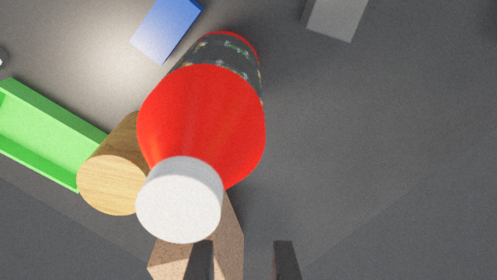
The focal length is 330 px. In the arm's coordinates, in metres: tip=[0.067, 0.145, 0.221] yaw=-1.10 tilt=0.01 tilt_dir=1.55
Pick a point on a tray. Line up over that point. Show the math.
Tray: at (43, 134)
Going straight down, the gripper lands at: (247, 107)
Error right in the image: about -0.199 m
Error up in the image: about -0.031 m
Image right, in the arm's axes = (cos(yaw), sin(yaw)) = (cos(-1.10), sin(-1.10)) = (0.454, -0.891)
Image up, in the arm's axes = (-sin(yaw), cos(yaw)) = (0.891, 0.454)
Move = error right * image right + error up * image up = -0.199 * (0.454, -0.891) + (-0.031) * (0.891, 0.454) = (-0.118, 0.163) m
Target = tip + move = (0.067, 0.145) + (-0.118, 0.163) = (-0.051, 0.308) m
Distance to move = sqrt((-0.118)^2 + 0.163^2) = 0.201 m
Lined up already (within 0.02 m)? 0.201 >= 0.02, so no
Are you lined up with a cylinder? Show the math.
Cylinder: at (115, 170)
Going straight down, the gripper lands at: (247, 107)
Error right in the image: about -0.095 m
Error up in the image: about -0.018 m
Image right, in the arm's axes = (cos(yaw), sin(yaw)) = (cos(-1.10), sin(-1.10)) = (0.454, -0.891)
Image up, in the arm's axes = (-sin(yaw), cos(yaw)) = (0.891, 0.454)
Move = error right * image right + error up * image up = -0.095 * (0.454, -0.891) + (-0.018) * (0.891, 0.454) = (-0.059, 0.076) m
Target = tip + move = (0.067, 0.145) + (-0.059, 0.076) = (0.008, 0.221) m
Distance to move = sqrt((-0.059)^2 + 0.076^2) = 0.096 m
Lined up (within 0.02 m)? 0.096 >= 0.02, so no
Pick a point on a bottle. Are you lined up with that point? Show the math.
Bottle: at (199, 136)
Going straight down, the gripper lands at: (247, 107)
Error right in the image: about -0.019 m
Error up in the image: about 0.051 m (measured parallel to the ground, though from here the point appears below the landing spot)
Image right, in the arm's axes = (cos(yaw), sin(yaw)) = (cos(-1.10), sin(-1.10)) = (0.454, -0.891)
Image up, in the arm's axes = (-sin(yaw), cos(yaw)) = (0.891, 0.454)
Move = error right * image right + error up * image up = -0.019 * (0.454, -0.891) + 0.051 * (0.891, 0.454) = (0.037, 0.040) m
Target = tip + move = (0.067, 0.145) + (0.037, 0.040) = (0.104, 0.185) m
Distance to move = sqrt(0.037^2 + 0.040^2) = 0.054 m
Lined up (within 0.02 m)? 0.054 >= 0.02, so no
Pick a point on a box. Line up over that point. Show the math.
Box: at (225, 250)
Going straight down, the gripper lands at: (247, 107)
Error right in the image: about -0.017 m
Error up in the image: about -0.109 m
Image right, in the arm's axes = (cos(yaw), sin(yaw)) = (cos(-1.10), sin(-1.10)) = (0.454, -0.891)
Image up, in the arm's axes = (-sin(yaw), cos(yaw)) = (0.891, 0.454)
Move = error right * image right + error up * image up = -0.017 * (0.454, -0.891) + (-0.109) * (0.891, 0.454) = (-0.105, -0.034) m
Target = tip + move = (0.067, 0.145) + (-0.105, -0.034) = (-0.038, 0.111) m
Distance to move = sqrt((-0.105)^2 + (-0.034)^2) = 0.110 m
Lined up already (within 0.02 m)? 0.110 >= 0.02, so no
